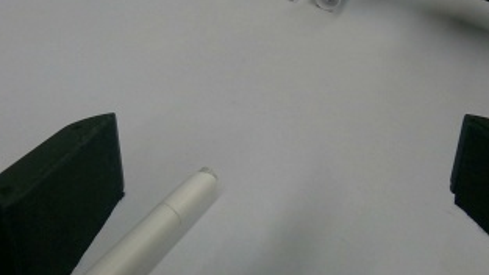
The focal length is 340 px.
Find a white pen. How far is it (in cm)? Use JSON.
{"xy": [152, 232], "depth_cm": 14.2}
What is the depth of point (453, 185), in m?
0.085
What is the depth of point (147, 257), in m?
0.136
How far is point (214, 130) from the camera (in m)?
0.196
